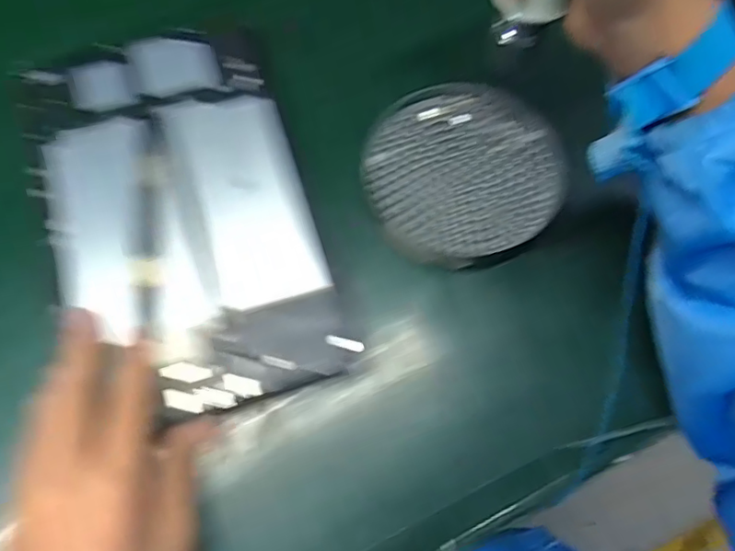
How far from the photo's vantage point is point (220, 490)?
11.76 inches

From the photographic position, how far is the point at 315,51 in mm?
516

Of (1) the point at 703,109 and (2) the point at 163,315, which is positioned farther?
(2) the point at 163,315

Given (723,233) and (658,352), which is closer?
(723,233)

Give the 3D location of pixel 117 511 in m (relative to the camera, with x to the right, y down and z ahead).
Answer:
(-0.106, 0.101, 0.240)

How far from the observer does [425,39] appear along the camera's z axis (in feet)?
1.568

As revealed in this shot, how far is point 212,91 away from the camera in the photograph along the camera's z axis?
14.00 inches

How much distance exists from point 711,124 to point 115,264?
0.294 metres

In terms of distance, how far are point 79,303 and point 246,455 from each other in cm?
12.3

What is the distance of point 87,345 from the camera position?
28.9 cm

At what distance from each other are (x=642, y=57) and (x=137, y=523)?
29.3cm

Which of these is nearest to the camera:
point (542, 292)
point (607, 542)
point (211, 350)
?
point (211, 350)

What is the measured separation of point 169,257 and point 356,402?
134mm

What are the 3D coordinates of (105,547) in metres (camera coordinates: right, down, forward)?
(-0.108, 0.113, 0.233)

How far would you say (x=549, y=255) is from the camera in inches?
14.24

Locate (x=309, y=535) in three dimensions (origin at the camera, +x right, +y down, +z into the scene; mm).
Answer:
(-31, 137, 306)

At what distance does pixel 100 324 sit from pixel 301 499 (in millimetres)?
143

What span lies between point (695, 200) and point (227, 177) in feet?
0.776

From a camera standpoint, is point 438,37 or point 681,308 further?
point 438,37

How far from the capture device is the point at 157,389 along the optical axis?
289mm

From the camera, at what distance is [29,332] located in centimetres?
32.9

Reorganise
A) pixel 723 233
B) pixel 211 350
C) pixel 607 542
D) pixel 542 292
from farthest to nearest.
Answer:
pixel 607 542 > pixel 542 292 > pixel 211 350 > pixel 723 233

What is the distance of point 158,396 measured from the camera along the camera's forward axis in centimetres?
28.7
